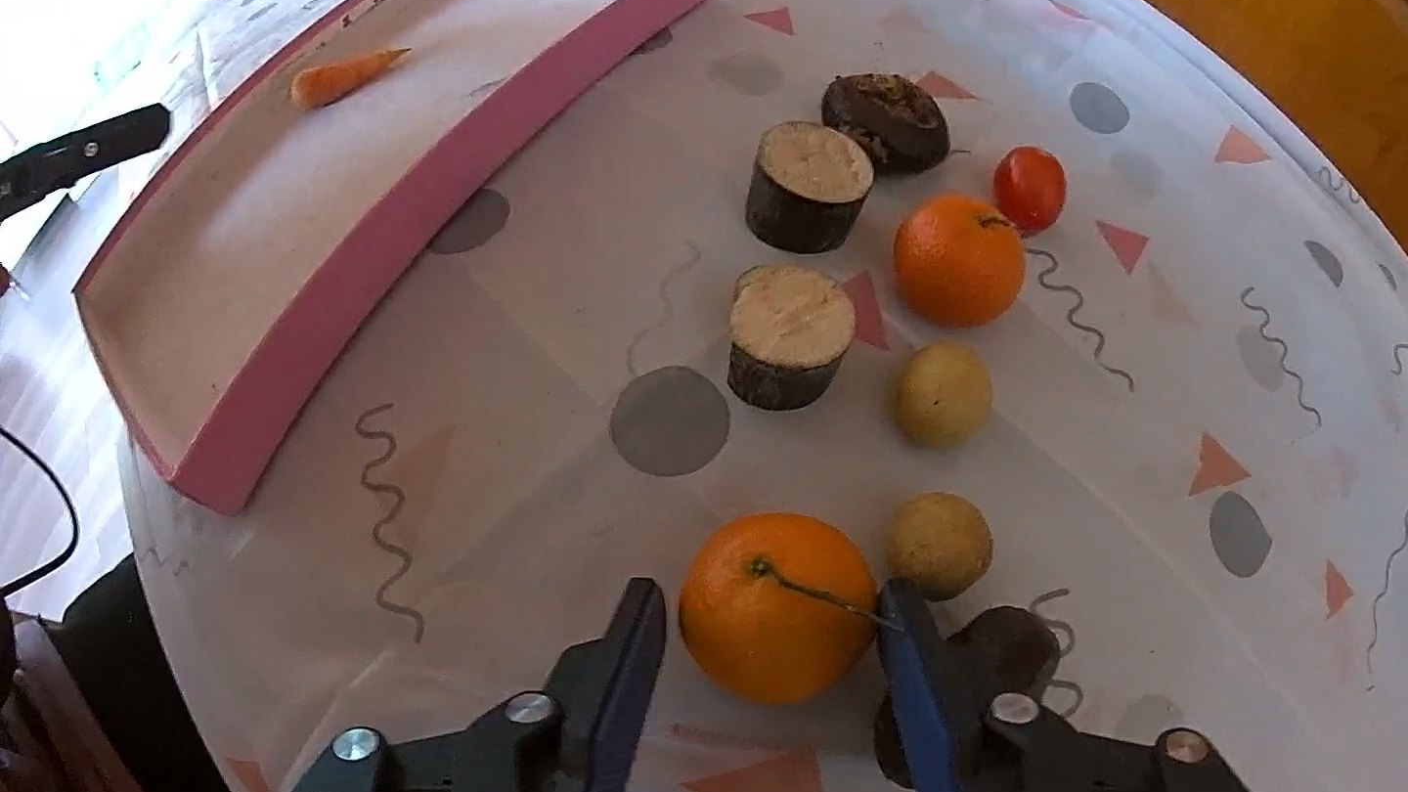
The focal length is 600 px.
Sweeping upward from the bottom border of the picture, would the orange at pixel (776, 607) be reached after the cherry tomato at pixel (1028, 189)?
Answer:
No
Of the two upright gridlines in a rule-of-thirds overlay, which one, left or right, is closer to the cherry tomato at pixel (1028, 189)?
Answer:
Right
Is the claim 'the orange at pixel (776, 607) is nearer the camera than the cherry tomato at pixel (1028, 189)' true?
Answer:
Yes
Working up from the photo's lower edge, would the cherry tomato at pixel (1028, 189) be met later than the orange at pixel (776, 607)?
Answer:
Yes
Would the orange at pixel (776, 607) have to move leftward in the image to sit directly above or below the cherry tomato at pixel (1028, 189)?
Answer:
No
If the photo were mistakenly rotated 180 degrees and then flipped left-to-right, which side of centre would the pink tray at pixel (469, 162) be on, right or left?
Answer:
Left
